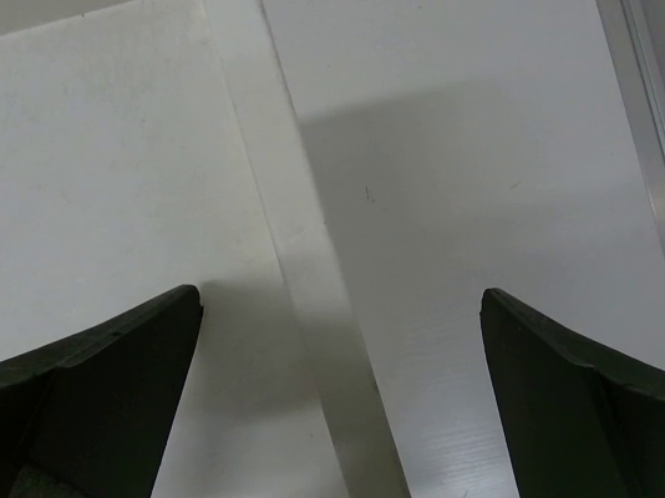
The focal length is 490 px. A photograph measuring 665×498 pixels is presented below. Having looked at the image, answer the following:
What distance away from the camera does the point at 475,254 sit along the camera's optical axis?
0.398 meters

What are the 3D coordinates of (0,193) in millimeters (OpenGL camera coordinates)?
(-108, 18, -163)

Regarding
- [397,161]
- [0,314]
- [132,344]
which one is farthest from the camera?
[397,161]

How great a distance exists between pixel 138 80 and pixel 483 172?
0.997 ft

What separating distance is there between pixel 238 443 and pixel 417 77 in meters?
0.337

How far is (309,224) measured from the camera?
5.04 inches

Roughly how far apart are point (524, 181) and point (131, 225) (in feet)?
1.088

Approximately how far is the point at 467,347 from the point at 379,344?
0.072 meters

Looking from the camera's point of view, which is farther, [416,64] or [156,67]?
[416,64]

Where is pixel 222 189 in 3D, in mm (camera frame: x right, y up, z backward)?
(-36, 20, -164)

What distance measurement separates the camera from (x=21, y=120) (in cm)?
16.4

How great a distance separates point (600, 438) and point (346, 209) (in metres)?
0.334

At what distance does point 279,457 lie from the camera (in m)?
0.160

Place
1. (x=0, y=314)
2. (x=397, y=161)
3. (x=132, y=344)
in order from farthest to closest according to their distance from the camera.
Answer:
1. (x=397, y=161)
2. (x=0, y=314)
3. (x=132, y=344)

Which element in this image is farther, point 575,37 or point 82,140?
point 575,37

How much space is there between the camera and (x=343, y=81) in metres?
0.406

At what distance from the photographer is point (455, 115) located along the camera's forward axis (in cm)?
40.3

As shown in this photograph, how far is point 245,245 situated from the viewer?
6.43 inches

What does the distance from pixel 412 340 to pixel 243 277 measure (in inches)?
10.23

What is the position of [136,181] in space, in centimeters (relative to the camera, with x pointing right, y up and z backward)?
(-6.5, 2.2, -16.4)

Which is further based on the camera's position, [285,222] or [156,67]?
[156,67]

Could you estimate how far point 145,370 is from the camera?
11.5 cm

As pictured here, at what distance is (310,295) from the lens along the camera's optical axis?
128 millimetres
